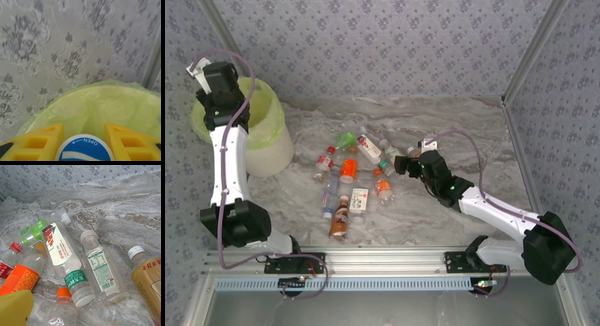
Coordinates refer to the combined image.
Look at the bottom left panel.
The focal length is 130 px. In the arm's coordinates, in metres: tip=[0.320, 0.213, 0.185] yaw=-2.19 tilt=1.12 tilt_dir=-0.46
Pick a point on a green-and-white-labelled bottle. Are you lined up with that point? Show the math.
Green-and-white-labelled bottle: at (103, 271)
Spot straight below the gripper: (127, 323)
Offset right in the picture ~ -0.020 m
Offset up in the picture ~ 0.072 m
Picture right, in the arm's axes = (cos(yaw), sin(yaw)) = (cos(-2.19), sin(-2.19)) = (-0.580, -0.814)
Picture up, in the arm's axes = (-sin(yaw), cos(yaw)) = (0.814, -0.580)
Move = offset right * picture right + offset up * picture up = -0.020 * (-0.580, -0.814) + 0.072 * (0.814, -0.580) = (0.070, -0.025) m
Goal = tip + move = (0.320, 0.213) + (0.070, -0.025) = (0.390, 0.188) m
Length of the move = sqrt(0.070**2 + (-0.025)**2) = 0.074 m
Lined up (within 0.02 m)? 0.074 >= 0.02, so no
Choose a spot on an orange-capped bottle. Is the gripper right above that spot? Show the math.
Orange-capped bottle: at (63, 311)
Spot straight below the gripper: (127, 323)
Offset right in the picture ~ -0.100 m
Offset up in the picture ~ 0.018 m
Picture right, in the arm's axes = (cos(yaw), sin(yaw)) = (cos(-2.19), sin(-2.19)) = (-0.580, -0.814)
Picture up, in the arm's axes = (-sin(yaw), cos(yaw)) = (0.814, -0.580)
Move = offset right * picture right + offset up * picture up = -0.100 * (-0.580, -0.814) + 0.018 * (0.814, -0.580) = (0.073, 0.071) m
Goal = tip + move = (0.320, 0.213) + (0.073, 0.071) = (0.393, 0.284) m
Length of the move = sqrt(0.073**2 + 0.071**2) = 0.102 m
Lined up (within 0.02 m)? 0.102 >= 0.02, so no
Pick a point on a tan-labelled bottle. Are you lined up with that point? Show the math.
Tan-labelled bottle: at (155, 280)
Spot straight below the gripper: (127, 323)
Offset right in the picture ~ 0.054 m
Offset up in the picture ~ 0.042 m
Picture right, in the arm's axes = (cos(yaw), sin(yaw)) = (cos(-2.19), sin(-2.19)) = (-0.580, -0.814)
Picture up, in the arm's axes = (-sin(yaw), cos(yaw)) = (0.814, -0.580)
Move = offset right * picture right + offset up * picture up = 0.054 * (-0.580, -0.814) + 0.042 * (0.814, -0.580) = (0.003, -0.068) m
Goal = tip + move = (0.320, 0.213) + (0.003, -0.068) = (0.323, 0.145) m
Length of the move = sqrt(0.003**2 + (-0.068)**2) = 0.068 m
Lined up (within 0.02 m)? 0.068 >= 0.02, so no
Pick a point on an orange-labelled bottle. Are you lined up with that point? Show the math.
Orange-labelled bottle: at (17, 278)
Spot straight below the gripper: (127, 323)
Offset right in the picture ~ -0.205 m
Offset up in the picture ~ 0.083 m
Picture right, in the arm's axes = (cos(yaw), sin(yaw)) = (cos(-2.19), sin(-2.19)) = (-0.580, -0.814)
Picture up, in the arm's axes = (-sin(yaw), cos(yaw)) = (0.814, -0.580)
Move = offset right * picture right + offset up * picture up = -0.205 * (-0.580, -0.814) + 0.083 * (0.814, -0.580) = (0.186, 0.119) m
Goal = tip + move = (0.320, 0.213) + (0.186, 0.119) = (0.506, 0.332) m
Length of the move = sqrt(0.186**2 + 0.119**2) = 0.221 m
Lined up (within 0.02 m)? 0.221 >= 0.02, so no
